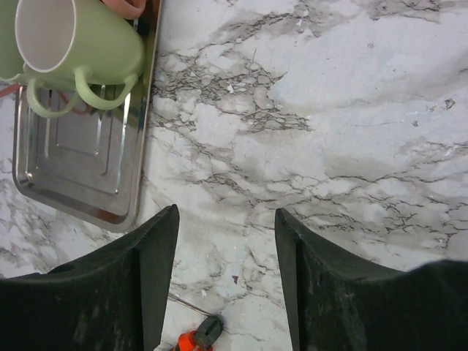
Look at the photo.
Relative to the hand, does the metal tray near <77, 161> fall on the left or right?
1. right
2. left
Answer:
2
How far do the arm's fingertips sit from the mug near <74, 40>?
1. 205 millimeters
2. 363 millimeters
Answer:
1
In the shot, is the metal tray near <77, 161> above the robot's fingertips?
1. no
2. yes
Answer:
2
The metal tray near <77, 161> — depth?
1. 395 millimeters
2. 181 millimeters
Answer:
1
